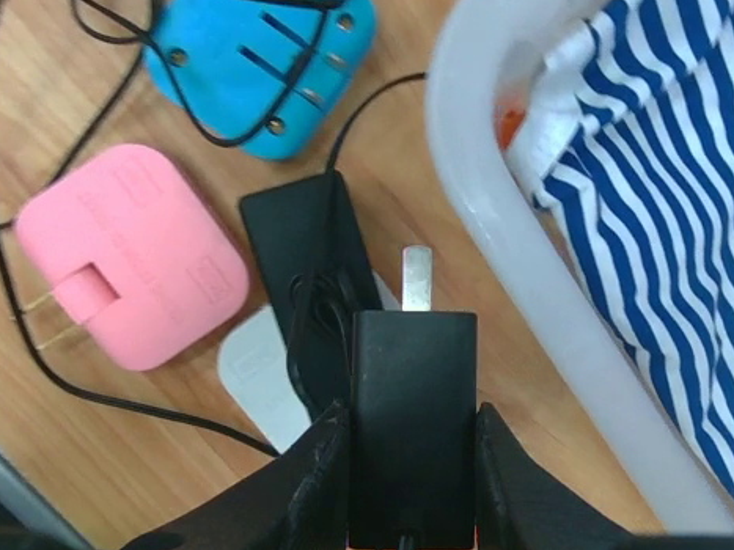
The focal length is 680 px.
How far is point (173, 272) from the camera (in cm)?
22.0
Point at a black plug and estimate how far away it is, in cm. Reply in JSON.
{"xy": [412, 382], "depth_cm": 13.6}
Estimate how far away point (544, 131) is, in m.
0.172
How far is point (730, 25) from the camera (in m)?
0.207
